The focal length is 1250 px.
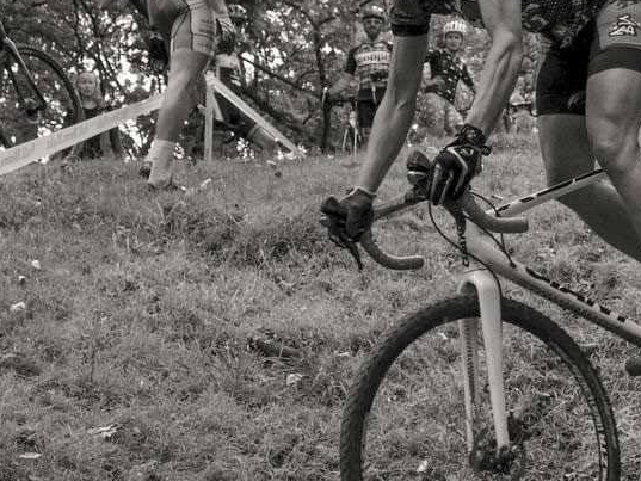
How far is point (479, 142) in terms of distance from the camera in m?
3.68

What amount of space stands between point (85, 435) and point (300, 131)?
14787mm

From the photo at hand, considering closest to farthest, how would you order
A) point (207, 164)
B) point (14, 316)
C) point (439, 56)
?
point (14, 316) < point (207, 164) < point (439, 56)

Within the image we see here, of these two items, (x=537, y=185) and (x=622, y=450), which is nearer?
(x=622, y=450)

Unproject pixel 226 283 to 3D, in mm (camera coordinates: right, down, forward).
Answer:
(-504, 232, 6783)

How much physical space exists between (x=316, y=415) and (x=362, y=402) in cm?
185

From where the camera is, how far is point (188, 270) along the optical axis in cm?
695

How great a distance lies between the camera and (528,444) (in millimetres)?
3889

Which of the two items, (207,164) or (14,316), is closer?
(14,316)

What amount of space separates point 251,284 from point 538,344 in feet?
9.60

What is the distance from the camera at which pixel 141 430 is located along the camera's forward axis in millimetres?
5220

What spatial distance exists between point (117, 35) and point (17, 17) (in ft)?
16.0

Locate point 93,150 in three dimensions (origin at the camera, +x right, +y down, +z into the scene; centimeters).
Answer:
(-198, -79, 1114)

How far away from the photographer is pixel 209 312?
636 centimetres

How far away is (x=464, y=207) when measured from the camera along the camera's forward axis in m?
3.94

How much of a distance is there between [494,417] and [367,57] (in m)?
9.18

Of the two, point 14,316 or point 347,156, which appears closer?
point 14,316

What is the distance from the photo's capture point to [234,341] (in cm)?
610

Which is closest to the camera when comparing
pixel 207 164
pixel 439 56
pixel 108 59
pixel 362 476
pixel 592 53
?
pixel 362 476

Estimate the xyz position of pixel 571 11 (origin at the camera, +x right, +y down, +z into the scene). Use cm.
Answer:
(89, -82, 438)

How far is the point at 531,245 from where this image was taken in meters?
7.22

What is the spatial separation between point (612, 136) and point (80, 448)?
93.7 inches

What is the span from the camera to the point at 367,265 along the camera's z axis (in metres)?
7.15
